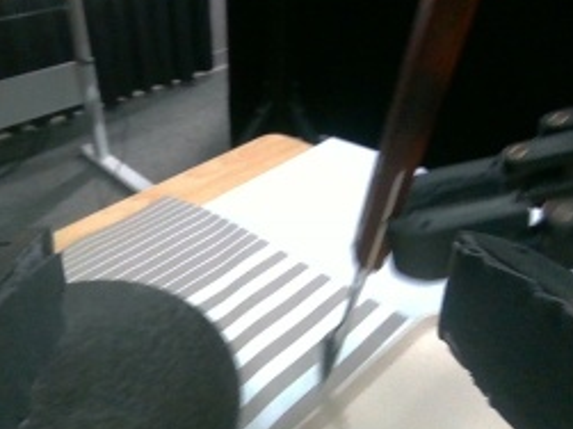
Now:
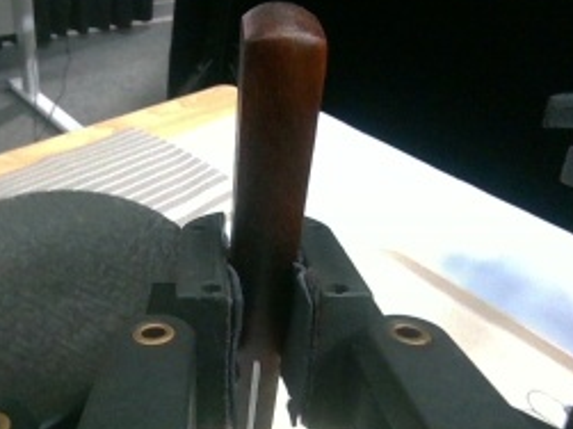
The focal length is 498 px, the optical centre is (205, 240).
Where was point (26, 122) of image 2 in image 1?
[98, 185]
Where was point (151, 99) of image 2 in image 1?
[214, 148]
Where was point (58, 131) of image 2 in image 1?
[126, 190]
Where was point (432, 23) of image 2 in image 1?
[501, 31]
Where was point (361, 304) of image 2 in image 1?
on the gripper
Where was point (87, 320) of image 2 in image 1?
out of view
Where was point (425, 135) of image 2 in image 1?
hidden
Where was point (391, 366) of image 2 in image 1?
on the gripper
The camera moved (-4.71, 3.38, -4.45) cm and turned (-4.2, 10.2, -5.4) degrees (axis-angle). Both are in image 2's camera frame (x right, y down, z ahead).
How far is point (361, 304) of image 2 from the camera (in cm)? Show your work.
Same point in image 1: it moves with the camera, so can't triangulate
Depth: about 7.6 cm
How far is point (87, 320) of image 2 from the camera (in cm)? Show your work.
Same point in image 1: out of view, so can't triangulate
Depth: about 33.4 cm
